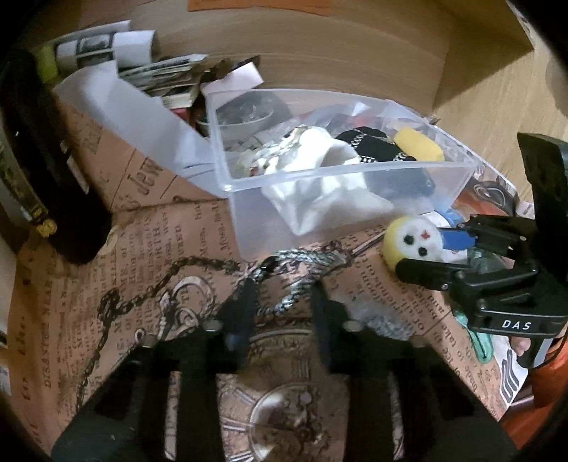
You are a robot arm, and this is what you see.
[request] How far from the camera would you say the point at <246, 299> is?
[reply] 97 millimeters.
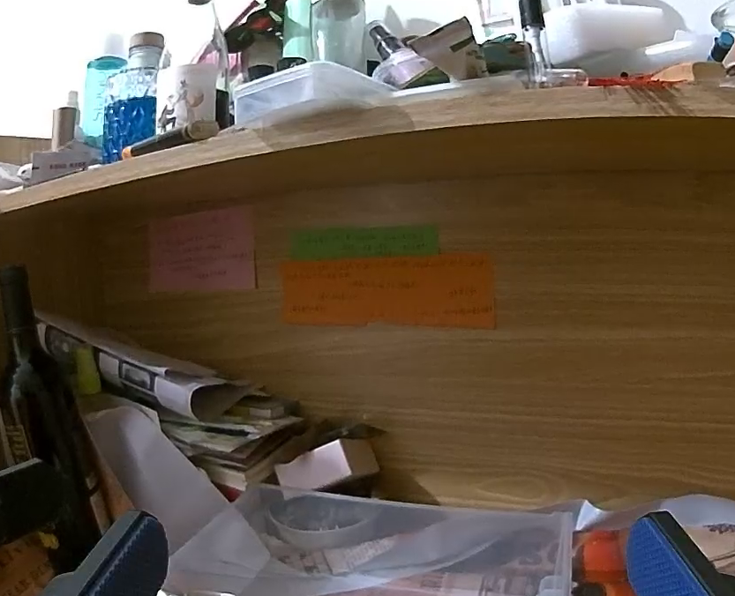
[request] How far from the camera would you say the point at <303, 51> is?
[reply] 422 millimeters.
